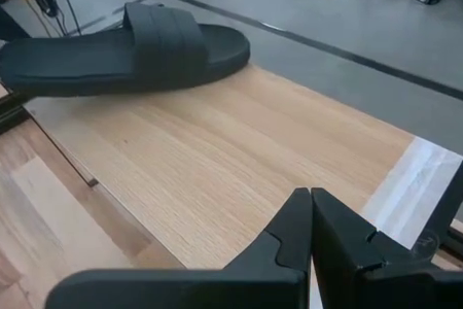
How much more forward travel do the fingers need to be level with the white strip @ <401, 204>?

The white strip @ <401, 204> is 11 cm ahead.

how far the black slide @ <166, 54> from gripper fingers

Close to 27 cm.

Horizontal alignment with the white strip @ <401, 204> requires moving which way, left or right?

The white strip @ <401, 204>? right.

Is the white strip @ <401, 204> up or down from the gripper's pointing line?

You'd move down.

